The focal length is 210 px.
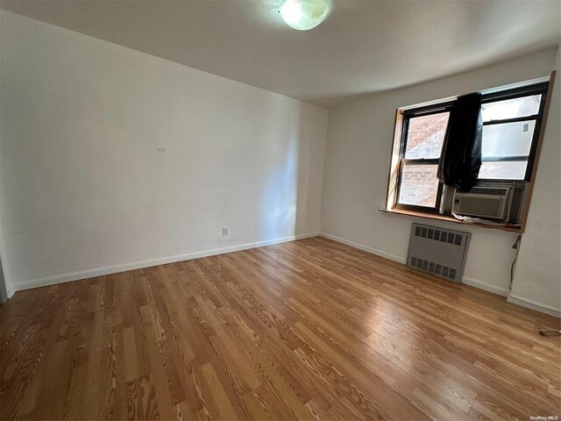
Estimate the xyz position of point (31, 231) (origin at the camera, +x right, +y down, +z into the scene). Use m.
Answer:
(-2.44, 0.20, 2.10)

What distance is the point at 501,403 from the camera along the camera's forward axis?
121 centimetres

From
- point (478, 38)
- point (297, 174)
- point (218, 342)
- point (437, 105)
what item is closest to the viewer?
point (218, 342)

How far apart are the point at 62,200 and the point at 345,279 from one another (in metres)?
3.19

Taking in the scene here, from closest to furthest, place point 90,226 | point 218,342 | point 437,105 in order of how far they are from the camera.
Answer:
point 218,342 → point 90,226 → point 437,105

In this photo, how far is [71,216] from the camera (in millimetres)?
2234

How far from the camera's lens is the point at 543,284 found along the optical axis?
6.81ft

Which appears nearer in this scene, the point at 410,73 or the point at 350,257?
the point at 410,73

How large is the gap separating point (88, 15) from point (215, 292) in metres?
2.74

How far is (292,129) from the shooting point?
3.78 metres

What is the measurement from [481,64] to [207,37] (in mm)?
2920

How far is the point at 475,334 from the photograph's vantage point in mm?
1756

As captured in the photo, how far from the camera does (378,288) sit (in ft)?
7.94

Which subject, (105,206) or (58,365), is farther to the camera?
(105,206)

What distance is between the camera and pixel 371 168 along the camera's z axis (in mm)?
3543

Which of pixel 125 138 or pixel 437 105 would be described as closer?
pixel 125 138

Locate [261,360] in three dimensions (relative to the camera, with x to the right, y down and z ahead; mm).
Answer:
(-124, 991, 1413)

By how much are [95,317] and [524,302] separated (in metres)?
4.01

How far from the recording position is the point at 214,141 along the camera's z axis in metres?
2.99

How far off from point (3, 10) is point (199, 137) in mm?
1794

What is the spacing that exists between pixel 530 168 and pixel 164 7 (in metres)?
3.79

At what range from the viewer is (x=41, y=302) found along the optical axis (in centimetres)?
194

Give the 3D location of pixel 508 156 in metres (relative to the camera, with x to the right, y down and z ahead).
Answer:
(2.55, -0.60, 2.39)
